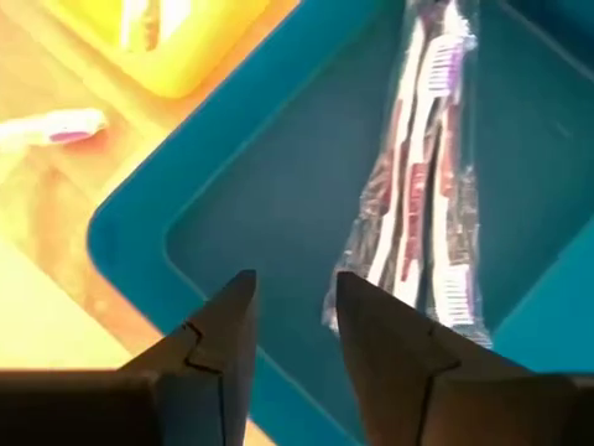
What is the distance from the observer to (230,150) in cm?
21.5

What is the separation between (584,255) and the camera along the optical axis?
0.23m

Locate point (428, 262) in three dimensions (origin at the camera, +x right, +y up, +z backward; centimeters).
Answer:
(6.6, -2.0, -20.8)

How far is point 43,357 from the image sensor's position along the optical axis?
0.675 feet

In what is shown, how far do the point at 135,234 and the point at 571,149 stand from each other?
237mm

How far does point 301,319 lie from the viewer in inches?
8.51

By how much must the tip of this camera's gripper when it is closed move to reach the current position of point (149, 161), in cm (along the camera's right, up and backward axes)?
(-5.9, 4.2, -4.2)

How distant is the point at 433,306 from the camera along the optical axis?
0.670 ft

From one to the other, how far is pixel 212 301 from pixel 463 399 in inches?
1.93

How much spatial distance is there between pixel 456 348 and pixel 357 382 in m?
0.03

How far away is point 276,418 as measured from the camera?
17.4 cm

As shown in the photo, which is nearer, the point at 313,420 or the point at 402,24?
the point at 313,420

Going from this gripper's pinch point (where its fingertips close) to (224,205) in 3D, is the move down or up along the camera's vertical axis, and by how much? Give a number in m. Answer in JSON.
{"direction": "up", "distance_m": 0.028}

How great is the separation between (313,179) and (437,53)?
3.62 inches

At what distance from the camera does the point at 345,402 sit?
21.4 cm

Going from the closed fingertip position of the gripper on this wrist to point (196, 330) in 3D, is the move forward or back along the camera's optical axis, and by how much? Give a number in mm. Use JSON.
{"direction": "back", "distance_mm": 40}

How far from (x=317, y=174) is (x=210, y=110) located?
78mm

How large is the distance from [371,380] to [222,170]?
159mm

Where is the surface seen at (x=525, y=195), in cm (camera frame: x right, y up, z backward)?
(12.3, 1.5, -22.8)

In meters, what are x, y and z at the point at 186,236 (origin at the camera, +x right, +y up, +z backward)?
(-0.061, -0.007, -0.216)

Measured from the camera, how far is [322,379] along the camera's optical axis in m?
0.21

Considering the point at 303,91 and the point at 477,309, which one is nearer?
the point at 477,309

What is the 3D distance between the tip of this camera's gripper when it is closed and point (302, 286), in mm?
109

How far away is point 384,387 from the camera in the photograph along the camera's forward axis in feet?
0.26
